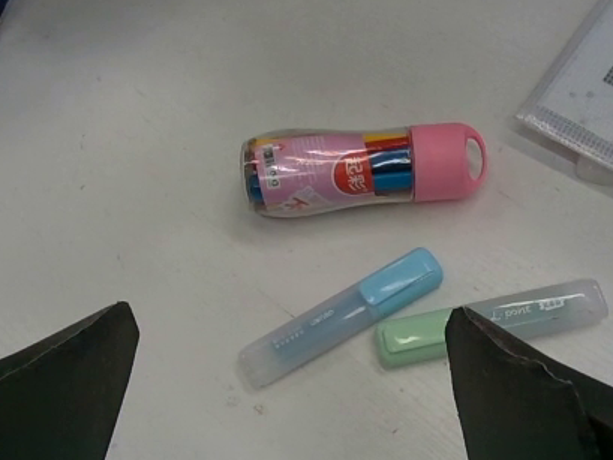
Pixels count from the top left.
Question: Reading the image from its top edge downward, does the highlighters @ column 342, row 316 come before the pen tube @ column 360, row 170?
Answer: no

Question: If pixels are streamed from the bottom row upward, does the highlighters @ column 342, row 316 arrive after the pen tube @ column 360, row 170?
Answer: no

